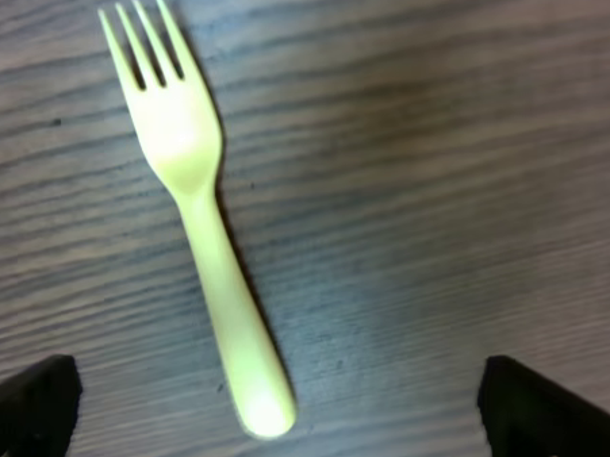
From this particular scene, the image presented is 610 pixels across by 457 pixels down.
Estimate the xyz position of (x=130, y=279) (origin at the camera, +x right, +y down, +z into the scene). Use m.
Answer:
(-0.063, 0.018, 0.155)

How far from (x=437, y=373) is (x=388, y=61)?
119 mm

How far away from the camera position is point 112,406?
174 millimetres

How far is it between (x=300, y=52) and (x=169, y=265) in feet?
0.277

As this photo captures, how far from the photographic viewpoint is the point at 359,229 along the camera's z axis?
15.3 centimetres

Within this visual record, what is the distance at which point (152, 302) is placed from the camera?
0.519 feet

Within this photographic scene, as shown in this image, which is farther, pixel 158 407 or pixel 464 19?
pixel 158 407

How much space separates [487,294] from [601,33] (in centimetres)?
9.0

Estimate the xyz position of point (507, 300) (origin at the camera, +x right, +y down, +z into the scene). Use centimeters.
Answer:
(7.4, 2.6, 16.6)

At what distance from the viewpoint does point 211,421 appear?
0.587 ft

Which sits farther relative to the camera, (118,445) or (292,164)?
(118,445)

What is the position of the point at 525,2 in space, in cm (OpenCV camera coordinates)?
(6.4, -6.6, 13.1)

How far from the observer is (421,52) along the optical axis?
0.134m

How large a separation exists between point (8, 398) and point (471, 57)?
0.144 meters

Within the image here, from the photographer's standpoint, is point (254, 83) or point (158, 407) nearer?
point (254, 83)

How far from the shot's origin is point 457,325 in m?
0.169

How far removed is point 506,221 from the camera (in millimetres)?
155

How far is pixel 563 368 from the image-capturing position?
17.9 centimetres

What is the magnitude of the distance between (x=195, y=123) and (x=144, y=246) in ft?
0.162

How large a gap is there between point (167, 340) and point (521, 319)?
0.438ft

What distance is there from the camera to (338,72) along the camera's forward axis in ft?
0.441
